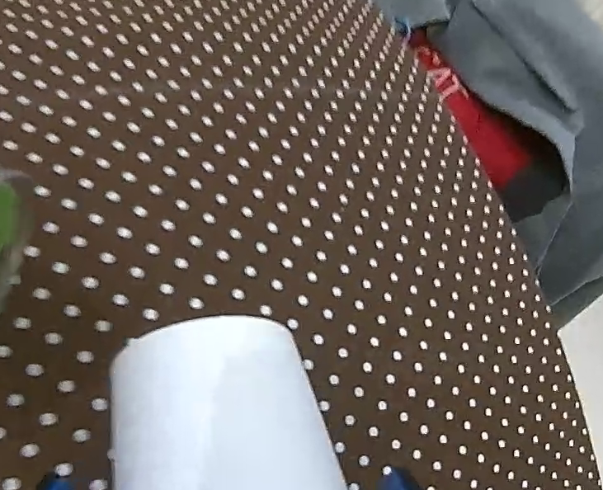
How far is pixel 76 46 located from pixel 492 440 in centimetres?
26.9

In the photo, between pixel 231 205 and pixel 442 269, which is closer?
pixel 231 205

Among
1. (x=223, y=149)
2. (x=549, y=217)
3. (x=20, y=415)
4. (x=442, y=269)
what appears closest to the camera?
(x=20, y=415)

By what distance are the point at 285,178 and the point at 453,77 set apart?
41.7 cm

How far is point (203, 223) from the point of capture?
197mm

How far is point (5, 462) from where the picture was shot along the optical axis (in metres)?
0.122

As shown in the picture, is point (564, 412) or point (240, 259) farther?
point (564, 412)

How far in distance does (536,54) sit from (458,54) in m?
0.095

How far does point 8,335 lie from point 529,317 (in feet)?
0.850

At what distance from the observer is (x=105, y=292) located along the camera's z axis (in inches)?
6.48

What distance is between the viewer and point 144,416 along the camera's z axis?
0.373 feet

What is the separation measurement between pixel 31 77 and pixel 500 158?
46.7 centimetres

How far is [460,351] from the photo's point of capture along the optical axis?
0.753 ft

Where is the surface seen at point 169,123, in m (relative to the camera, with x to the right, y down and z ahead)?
(-0.056, -0.055, 0.216)

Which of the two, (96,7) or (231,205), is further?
(96,7)

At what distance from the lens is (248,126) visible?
0.766ft

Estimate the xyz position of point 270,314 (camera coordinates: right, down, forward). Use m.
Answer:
(-0.012, 0.026, 0.190)

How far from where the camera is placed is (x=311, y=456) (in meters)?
0.110

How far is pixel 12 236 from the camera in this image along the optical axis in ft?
0.445

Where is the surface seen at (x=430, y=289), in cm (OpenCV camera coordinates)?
(6.2, 2.0, 23.8)

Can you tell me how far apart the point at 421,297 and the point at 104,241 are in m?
0.142

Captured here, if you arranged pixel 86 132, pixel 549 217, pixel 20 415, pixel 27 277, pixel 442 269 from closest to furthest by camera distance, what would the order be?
pixel 20 415 → pixel 27 277 → pixel 86 132 → pixel 442 269 → pixel 549 217

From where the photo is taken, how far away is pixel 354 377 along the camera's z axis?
19.5 centimetres
